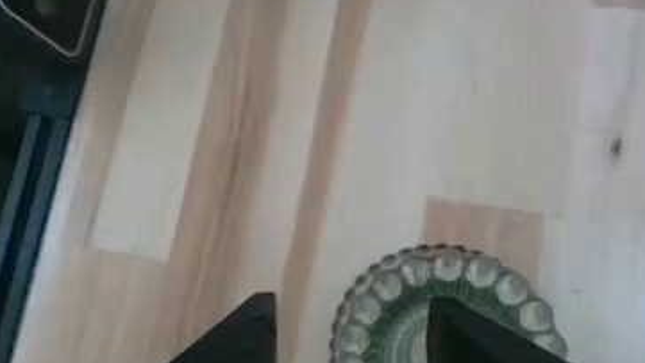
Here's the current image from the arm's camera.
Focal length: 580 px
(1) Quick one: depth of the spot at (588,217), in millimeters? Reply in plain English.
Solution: It's 180 millimeters away.
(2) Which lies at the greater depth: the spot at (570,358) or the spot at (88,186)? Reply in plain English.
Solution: The spot at (88,186) is further.
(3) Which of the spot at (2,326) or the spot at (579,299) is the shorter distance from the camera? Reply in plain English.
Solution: The spot at (579,299), it seems.
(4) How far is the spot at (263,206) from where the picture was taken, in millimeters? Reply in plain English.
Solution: About 199 millimeters from the camera.
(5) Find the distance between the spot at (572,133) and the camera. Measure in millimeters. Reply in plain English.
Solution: It's about 187 millimeters away.
